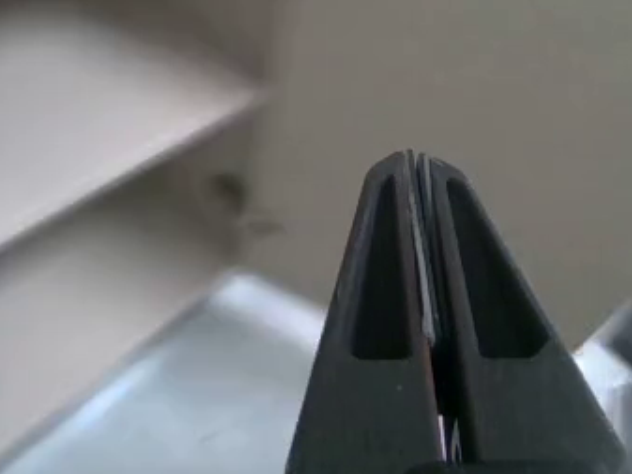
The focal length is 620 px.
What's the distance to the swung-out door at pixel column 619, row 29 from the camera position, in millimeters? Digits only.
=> 353
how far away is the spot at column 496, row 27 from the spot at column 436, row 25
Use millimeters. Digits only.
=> 43
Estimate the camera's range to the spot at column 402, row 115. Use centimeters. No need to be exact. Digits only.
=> 48
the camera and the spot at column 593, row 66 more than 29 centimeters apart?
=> Yes
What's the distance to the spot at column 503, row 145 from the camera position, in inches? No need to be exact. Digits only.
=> 18
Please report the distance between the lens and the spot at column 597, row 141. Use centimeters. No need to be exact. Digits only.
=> 41
